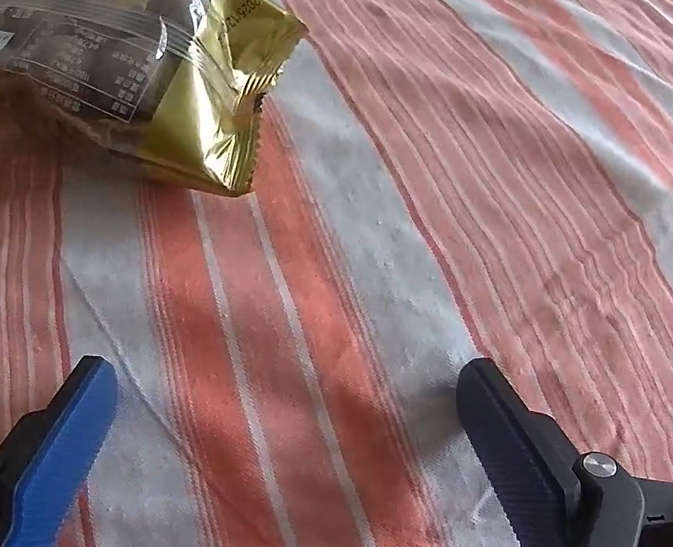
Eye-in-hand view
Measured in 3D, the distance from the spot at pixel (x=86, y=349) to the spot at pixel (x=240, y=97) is 84 mm.
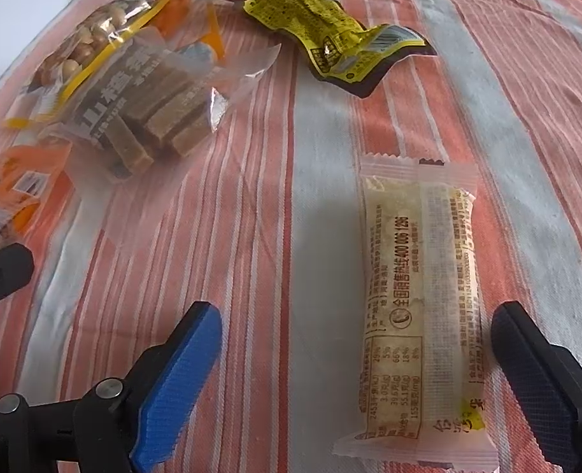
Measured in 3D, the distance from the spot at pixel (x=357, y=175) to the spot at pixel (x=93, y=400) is 119 mm.
